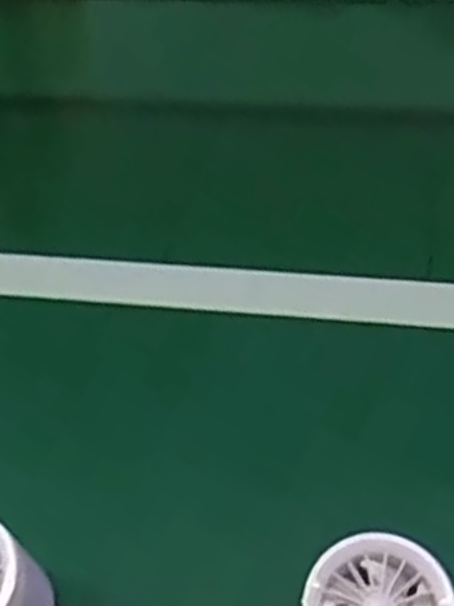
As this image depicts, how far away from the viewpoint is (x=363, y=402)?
592mm

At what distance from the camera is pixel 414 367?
0.567 m

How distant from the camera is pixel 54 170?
0.846 metres

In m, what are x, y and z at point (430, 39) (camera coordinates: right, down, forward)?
(0.206, -0.267, 0.887)

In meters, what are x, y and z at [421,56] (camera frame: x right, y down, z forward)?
(0.200, -0.253, 0.903)

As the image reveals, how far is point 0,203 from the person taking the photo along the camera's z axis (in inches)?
34.61

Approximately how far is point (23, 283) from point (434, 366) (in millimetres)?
279

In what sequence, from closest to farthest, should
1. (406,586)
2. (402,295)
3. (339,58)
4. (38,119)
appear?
(406,586) → (402,295) → (38,119) → (339,58)

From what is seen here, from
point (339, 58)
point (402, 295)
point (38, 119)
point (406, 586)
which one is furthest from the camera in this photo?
point (339, 58)

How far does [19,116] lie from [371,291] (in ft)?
1.319

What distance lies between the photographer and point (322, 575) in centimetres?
38.7

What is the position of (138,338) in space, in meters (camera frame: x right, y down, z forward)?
(-0.060, 0.024, 0.603)

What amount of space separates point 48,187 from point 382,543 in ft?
1.887

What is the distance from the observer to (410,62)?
0.908m

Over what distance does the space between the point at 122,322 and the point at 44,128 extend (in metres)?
0.297

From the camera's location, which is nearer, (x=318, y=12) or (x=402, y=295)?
(x=402, y=295)

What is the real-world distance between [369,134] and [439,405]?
0.234 metres

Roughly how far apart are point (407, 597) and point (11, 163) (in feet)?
1.980

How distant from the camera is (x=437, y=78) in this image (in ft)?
3.021

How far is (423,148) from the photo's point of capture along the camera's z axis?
2.194ft

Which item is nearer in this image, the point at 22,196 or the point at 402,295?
the point at 402,295

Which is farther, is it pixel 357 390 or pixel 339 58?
pixel 339 58

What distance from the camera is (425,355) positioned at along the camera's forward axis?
0.562m
